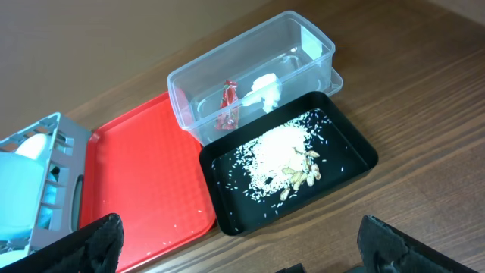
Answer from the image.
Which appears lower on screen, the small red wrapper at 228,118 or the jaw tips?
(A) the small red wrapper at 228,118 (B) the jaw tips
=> B
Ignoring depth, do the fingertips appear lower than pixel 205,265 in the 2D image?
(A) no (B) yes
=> A
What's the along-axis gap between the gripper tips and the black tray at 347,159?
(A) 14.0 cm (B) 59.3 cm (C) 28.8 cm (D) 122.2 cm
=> C
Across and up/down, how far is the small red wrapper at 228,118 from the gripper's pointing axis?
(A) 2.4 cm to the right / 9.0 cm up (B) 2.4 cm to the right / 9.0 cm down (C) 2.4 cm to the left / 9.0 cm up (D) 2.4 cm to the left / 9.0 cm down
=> D
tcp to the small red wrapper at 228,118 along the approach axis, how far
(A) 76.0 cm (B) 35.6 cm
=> B
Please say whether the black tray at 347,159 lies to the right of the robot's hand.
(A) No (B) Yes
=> B
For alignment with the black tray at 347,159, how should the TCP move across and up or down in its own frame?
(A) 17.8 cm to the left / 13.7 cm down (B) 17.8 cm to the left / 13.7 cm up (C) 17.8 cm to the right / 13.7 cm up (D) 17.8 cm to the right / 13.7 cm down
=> D
